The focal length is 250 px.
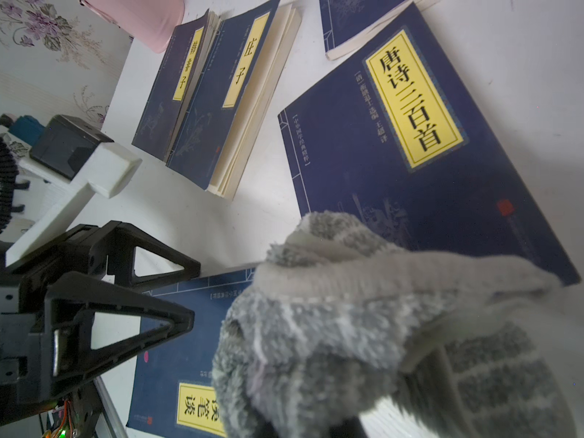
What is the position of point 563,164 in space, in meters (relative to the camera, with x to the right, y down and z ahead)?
(0.140, -0.026, 0.118)

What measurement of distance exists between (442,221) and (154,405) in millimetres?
319

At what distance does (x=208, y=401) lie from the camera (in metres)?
0.225

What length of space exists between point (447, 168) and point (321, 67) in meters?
0.140

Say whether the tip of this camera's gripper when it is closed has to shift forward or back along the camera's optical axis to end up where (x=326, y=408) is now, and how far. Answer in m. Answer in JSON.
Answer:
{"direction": "back", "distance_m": 0.043}

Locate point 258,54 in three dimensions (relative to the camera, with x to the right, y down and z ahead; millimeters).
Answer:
(-32, -151, 244)

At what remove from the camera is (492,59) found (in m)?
0.144

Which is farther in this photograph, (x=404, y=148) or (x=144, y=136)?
(x=144, y=136)

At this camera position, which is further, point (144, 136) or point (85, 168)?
point (144, 136)

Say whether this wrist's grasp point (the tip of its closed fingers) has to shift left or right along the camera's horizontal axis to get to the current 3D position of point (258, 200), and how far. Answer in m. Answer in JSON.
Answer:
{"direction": "left", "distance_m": 0.036}

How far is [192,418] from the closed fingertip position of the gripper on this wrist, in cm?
20.7

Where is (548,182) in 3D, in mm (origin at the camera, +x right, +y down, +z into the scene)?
(134, -18, 120)

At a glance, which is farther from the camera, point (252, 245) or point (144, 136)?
point (144, 136)

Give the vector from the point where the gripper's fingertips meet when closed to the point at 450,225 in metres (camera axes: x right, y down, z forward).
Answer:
(0.086, -0.047, 0.042)

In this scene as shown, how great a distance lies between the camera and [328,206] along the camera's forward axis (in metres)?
0.185

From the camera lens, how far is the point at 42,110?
50.2 cm

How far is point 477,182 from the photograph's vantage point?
0.133 metres

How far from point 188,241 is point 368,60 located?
9.57 inches

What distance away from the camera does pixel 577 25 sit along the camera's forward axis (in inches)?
4.90

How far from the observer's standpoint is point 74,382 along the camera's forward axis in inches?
6.14

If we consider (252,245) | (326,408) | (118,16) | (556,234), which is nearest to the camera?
(326,408)

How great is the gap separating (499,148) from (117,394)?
1.439 ft

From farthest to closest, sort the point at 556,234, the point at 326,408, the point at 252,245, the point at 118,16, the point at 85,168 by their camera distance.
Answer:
the point at 118,16
the point at 252,245
the point at 85,168
the point at 556,234
the point at 326,408

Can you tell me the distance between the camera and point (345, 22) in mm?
205

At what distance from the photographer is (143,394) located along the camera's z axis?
0.914ft

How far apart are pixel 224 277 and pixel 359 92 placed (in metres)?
0.191

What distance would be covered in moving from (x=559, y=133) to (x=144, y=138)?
0.443 m
